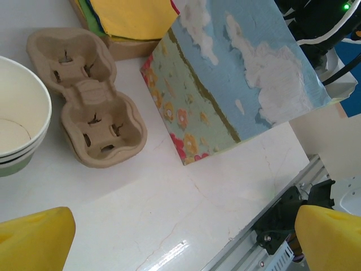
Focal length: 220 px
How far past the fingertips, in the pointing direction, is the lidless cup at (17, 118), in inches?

6.5

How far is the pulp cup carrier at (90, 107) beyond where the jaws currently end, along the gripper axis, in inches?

8.8

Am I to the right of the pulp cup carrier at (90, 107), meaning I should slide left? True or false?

True

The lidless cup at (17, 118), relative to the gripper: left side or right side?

left

